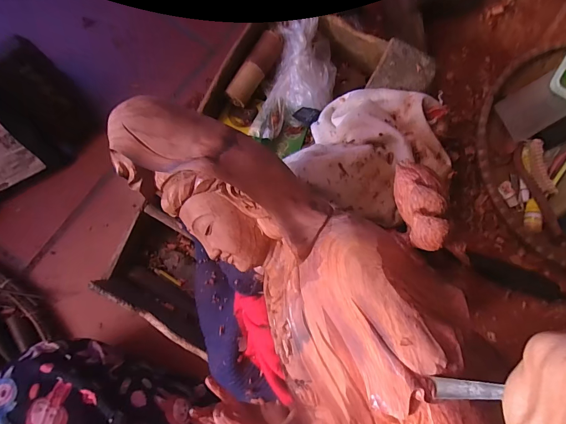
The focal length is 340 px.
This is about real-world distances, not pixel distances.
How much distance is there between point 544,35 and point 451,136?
224mm

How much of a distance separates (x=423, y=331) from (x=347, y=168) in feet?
0.550

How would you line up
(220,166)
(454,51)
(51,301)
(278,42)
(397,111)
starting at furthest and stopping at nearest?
(454,51) → (51,301) → (278,42) → (397,111) → (220,166)

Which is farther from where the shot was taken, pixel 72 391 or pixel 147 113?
pixel 72 391

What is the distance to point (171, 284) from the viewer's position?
1.337ft

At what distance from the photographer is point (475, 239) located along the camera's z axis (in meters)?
0.461

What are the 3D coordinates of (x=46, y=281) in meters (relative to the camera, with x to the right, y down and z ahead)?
(-0.311, 0.092, 0.457)

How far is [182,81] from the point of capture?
50.8cm

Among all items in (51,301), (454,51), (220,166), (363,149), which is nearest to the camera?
(220,166)

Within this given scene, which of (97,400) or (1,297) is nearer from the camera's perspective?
(97,400)

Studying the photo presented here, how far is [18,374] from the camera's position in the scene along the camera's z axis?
32.3cm

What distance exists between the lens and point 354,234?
0.586 ft

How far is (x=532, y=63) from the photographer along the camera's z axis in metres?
0.474

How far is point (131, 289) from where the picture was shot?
395 mm

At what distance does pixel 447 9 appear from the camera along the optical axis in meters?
0.502

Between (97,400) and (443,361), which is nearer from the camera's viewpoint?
(443,361)

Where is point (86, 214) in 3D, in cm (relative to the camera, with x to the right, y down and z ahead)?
(-26.6, 0.4, 46.8)

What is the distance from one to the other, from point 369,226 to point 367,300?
4.4 cm

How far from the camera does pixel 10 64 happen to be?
376 millimetres

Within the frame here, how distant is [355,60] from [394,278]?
13.84 inches

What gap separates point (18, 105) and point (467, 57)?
597 millimetres

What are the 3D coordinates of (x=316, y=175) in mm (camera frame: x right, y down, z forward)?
(29, -31, 288)

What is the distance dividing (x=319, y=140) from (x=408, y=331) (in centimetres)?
22.4
